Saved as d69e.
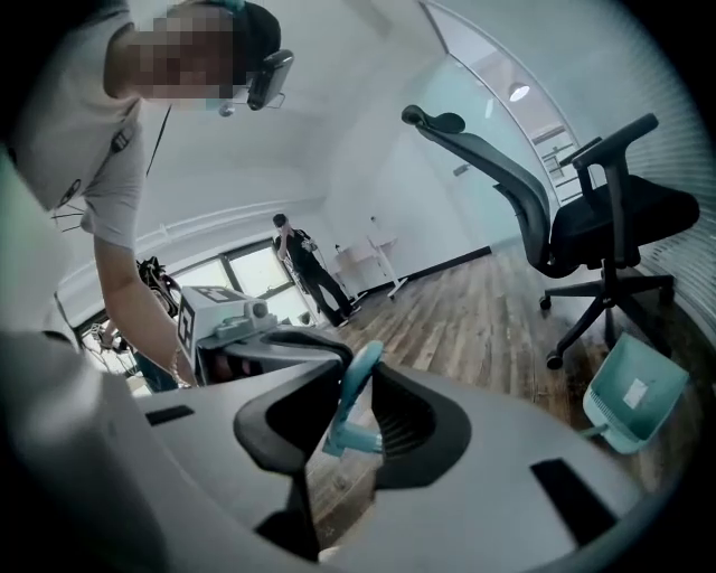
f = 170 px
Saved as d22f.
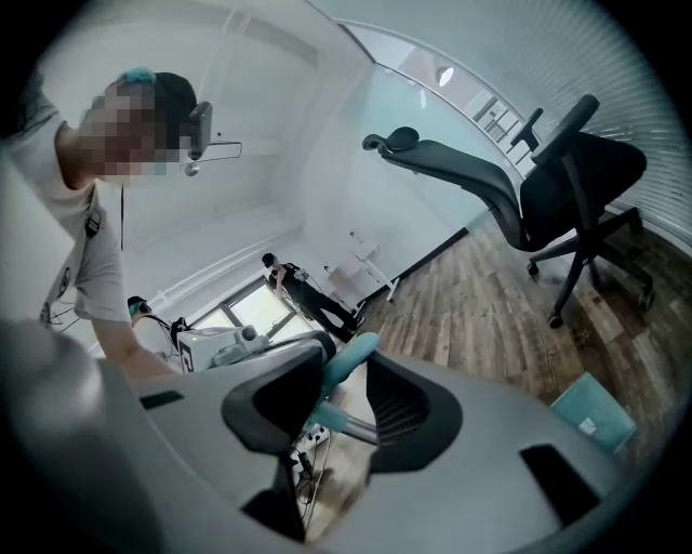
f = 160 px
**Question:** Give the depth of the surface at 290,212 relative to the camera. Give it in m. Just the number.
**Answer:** 3.22

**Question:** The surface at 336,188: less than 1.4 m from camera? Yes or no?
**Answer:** no

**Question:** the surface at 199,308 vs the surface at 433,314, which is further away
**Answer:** surface at 199,308

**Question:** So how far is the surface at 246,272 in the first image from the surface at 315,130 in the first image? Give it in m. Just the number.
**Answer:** 2.90

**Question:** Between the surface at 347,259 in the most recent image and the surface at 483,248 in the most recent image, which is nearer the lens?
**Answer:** surface at 483,248 in the most recent image

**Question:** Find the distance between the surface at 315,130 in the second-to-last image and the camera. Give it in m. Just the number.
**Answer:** 2.50

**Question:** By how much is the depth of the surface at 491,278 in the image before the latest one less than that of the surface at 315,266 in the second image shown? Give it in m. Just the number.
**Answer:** 2.17

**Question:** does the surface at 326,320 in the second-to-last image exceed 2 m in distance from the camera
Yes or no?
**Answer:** yes

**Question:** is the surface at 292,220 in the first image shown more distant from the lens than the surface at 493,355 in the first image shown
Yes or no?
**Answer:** yes

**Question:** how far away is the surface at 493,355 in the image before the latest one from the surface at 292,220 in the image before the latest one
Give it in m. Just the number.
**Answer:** 3.29

